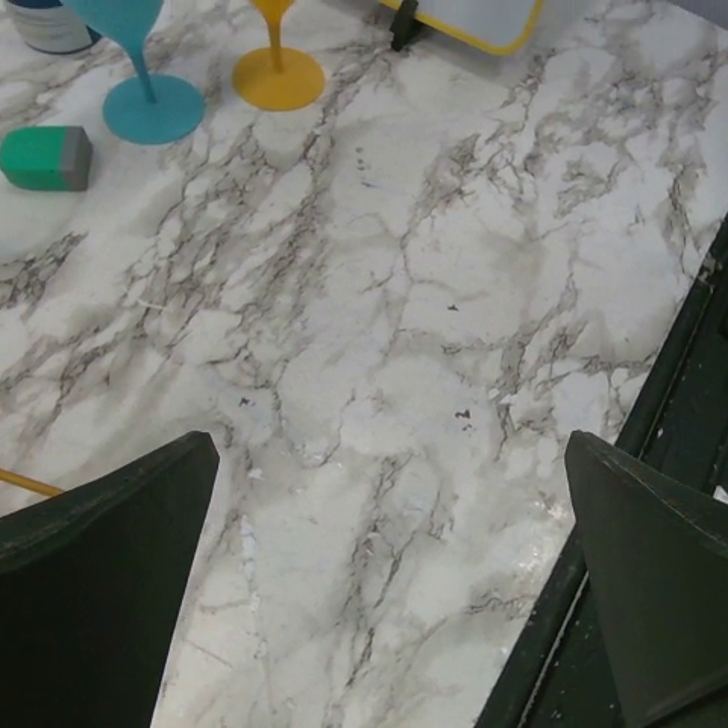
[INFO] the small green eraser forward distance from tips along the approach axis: 11.4 inches
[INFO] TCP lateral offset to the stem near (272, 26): left 4.0 inches
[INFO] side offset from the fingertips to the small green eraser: left 9.9 inches
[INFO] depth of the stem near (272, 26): 17.4 inches
